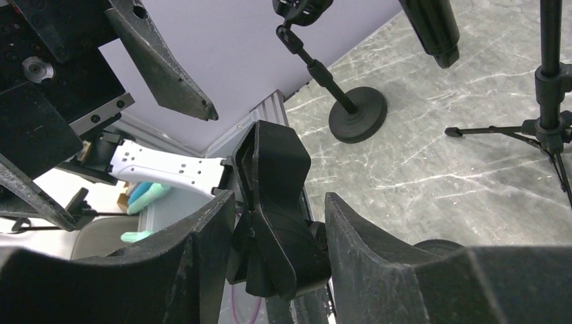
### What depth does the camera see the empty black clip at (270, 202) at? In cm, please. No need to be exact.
The depth is 13 cm.

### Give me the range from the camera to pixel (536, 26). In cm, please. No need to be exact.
About 40 cm from the camera.

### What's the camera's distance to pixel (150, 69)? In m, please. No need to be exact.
Somewhere near 0.19 m.

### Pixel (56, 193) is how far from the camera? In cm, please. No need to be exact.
It's roughly 219 cm from the lens.

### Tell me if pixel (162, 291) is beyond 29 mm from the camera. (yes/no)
yes

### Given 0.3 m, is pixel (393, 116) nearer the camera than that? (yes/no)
no

